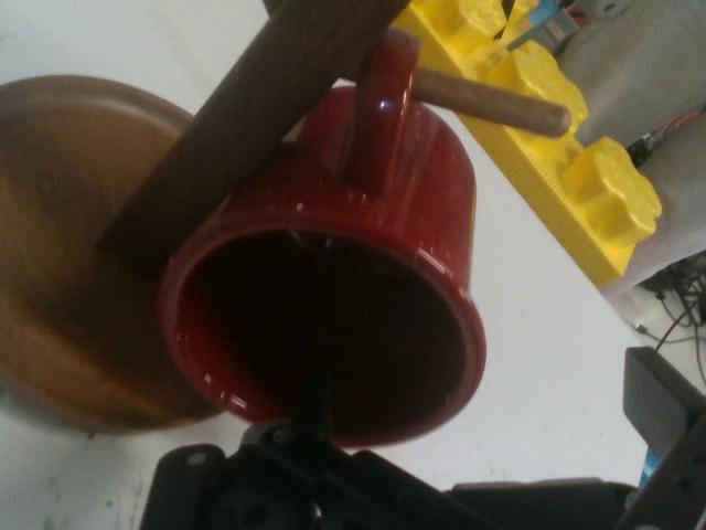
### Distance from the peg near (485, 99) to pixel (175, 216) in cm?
11.1cm

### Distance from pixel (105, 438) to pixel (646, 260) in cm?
91.3cm

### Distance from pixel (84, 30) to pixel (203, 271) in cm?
16.9cm

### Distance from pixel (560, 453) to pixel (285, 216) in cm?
28.2cm

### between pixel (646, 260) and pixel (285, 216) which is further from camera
pixel (646, 260)

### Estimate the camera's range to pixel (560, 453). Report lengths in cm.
38.9cm

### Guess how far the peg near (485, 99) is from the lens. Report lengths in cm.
19.1cm

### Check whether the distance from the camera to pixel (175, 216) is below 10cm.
no

